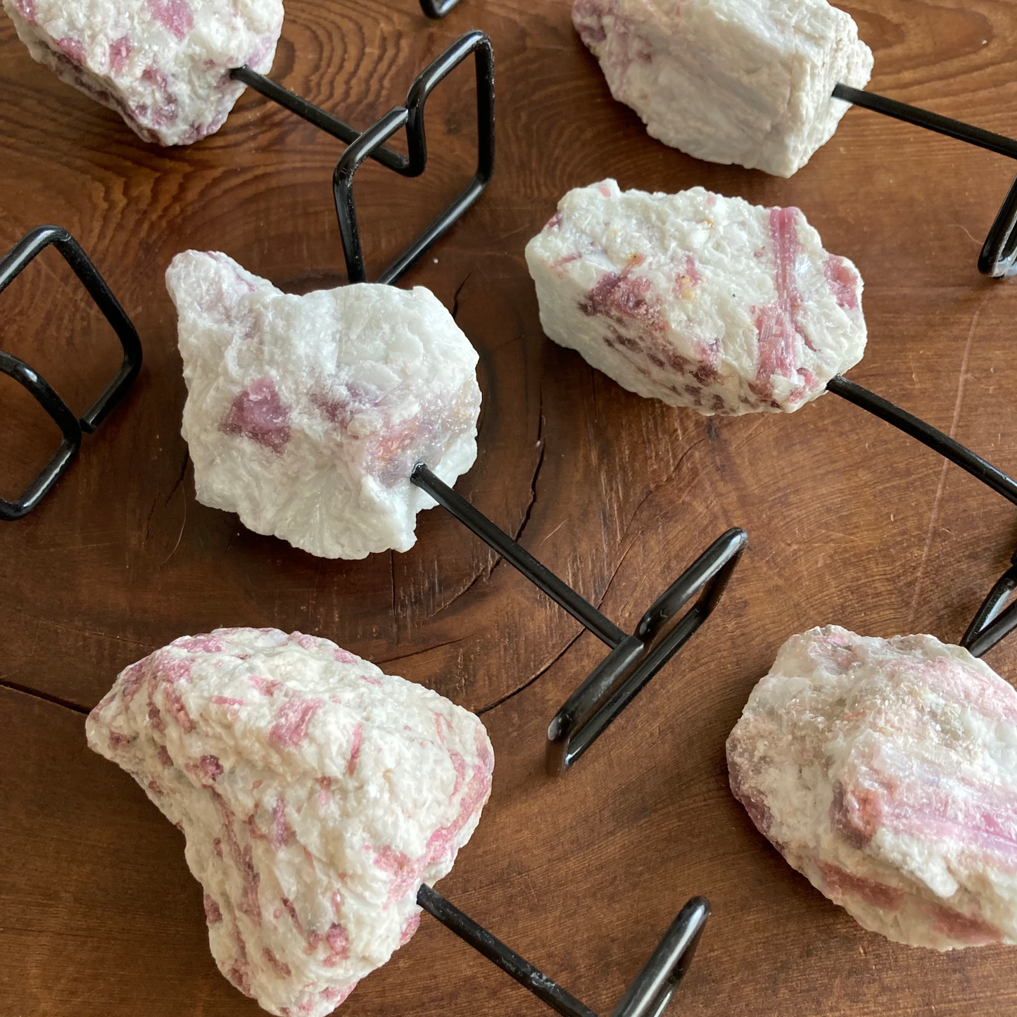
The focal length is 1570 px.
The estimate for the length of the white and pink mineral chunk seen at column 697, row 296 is 2.4 inches.
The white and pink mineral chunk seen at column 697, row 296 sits 10.8 inches from the camera.
